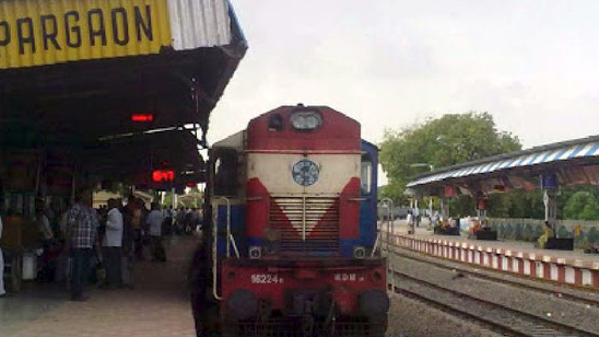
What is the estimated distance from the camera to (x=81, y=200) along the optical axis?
42.0 feet

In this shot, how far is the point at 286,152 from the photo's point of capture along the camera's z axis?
10.0 meters

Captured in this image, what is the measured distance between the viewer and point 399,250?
139ft

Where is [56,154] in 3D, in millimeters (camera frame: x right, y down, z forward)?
(-6191, -348, 20296)

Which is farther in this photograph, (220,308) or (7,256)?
(7,256)

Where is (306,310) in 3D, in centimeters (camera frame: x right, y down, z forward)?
(8, 162, 921)

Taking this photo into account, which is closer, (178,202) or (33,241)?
(33,241)

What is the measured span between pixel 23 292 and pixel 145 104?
4.88m

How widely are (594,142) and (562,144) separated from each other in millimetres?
2410

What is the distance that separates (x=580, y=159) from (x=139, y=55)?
17903 millimetres

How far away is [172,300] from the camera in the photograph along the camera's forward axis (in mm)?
13255

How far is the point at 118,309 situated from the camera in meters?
11.9

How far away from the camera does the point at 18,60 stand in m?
11.1

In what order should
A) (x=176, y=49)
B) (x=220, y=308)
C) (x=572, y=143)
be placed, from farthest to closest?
(x=572, y=143)
(x=176, y=49)
(x=220, y=308)

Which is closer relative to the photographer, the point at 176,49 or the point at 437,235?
the point at 176,49

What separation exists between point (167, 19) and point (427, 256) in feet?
89.7

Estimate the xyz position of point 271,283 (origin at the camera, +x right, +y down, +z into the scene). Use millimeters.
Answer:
(-326, 1348, 9376)

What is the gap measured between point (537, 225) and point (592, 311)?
23313mm

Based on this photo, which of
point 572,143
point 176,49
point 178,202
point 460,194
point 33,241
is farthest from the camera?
point 178,202

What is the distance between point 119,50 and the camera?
11421 mm

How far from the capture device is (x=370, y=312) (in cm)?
936

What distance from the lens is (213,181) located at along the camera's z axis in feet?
36.3

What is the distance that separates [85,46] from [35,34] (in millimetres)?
700
